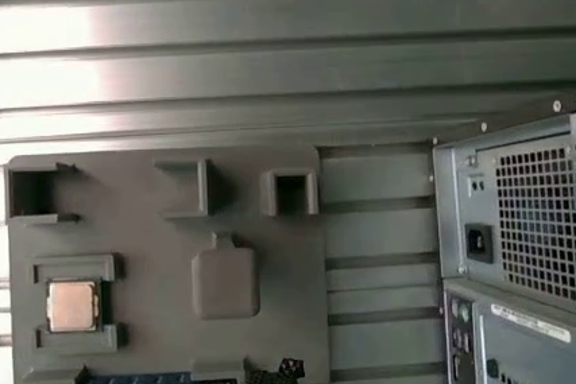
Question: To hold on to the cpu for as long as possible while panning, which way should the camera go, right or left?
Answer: left

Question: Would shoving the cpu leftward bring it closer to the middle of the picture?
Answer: no

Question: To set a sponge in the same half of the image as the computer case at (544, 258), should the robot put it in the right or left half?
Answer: right

